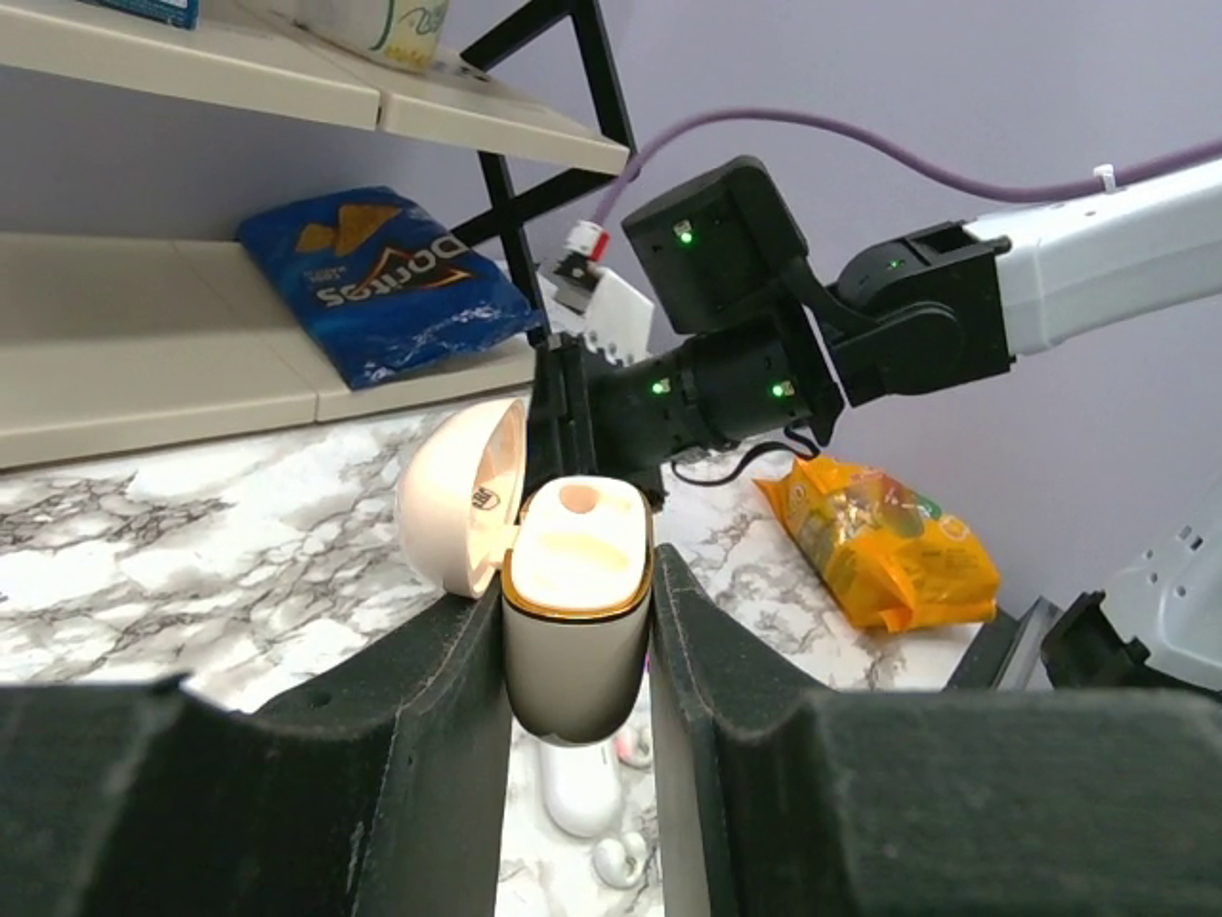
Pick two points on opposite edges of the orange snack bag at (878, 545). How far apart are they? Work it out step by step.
True span ~ 11.8 cm
Edges: (825, 583), (936, 506)
Apparent span = sqrt((936 - 825)**2 + (583 - 506)**2) = 135 px
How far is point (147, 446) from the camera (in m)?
0.449
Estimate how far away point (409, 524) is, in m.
0.118
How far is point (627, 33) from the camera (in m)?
0.893
